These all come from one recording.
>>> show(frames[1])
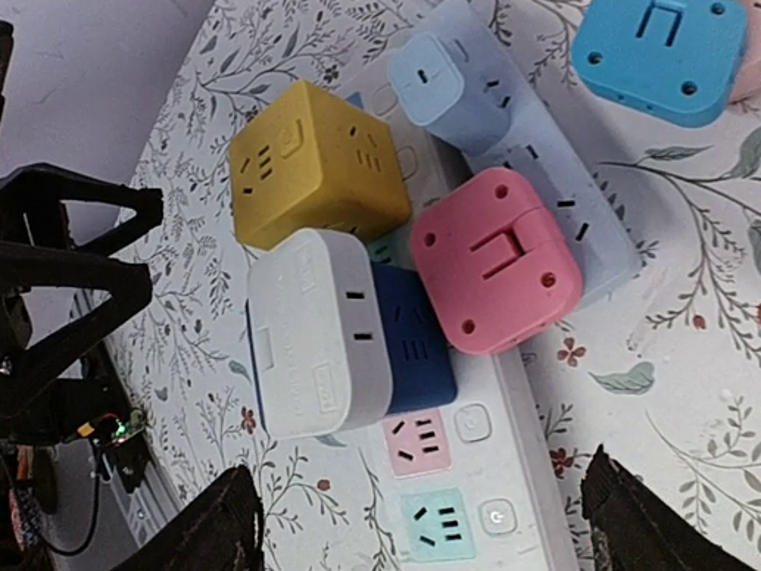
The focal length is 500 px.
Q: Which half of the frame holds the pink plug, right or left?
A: Right.
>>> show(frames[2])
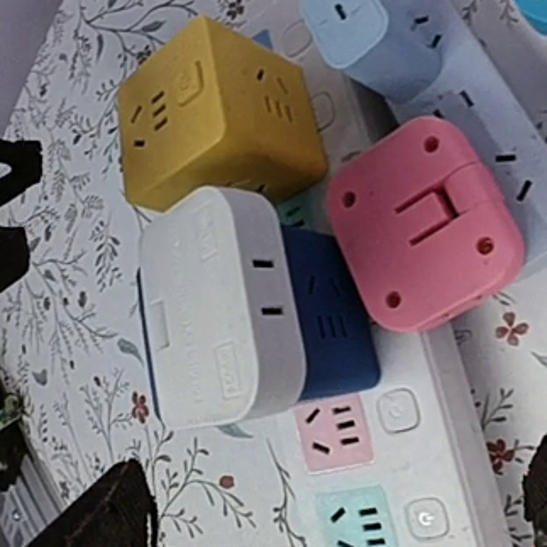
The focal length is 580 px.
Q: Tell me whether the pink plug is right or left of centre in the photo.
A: Right.
